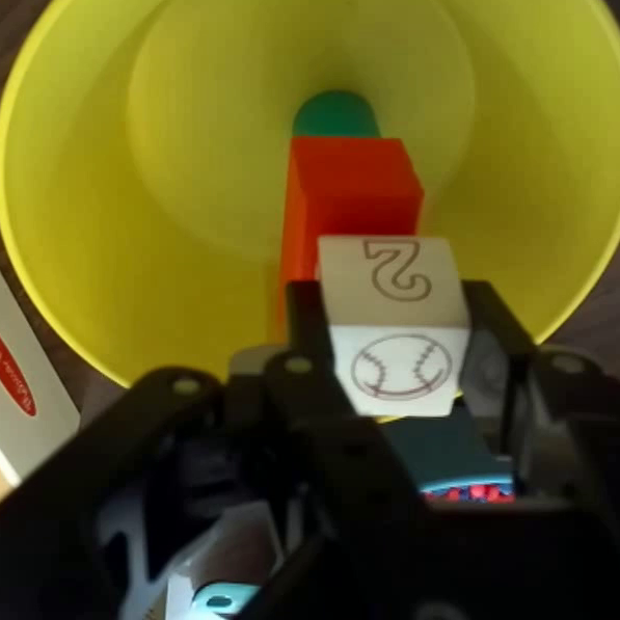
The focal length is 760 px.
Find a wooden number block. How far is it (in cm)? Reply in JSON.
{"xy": [396, 310], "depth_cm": 15.4}
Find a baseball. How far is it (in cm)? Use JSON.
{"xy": [401, 364], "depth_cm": 15.6}
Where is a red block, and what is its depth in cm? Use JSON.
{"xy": [354, 190], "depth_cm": 17.8}
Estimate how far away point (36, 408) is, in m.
0.306
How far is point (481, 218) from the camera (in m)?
0.261
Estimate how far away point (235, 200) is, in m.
0.278
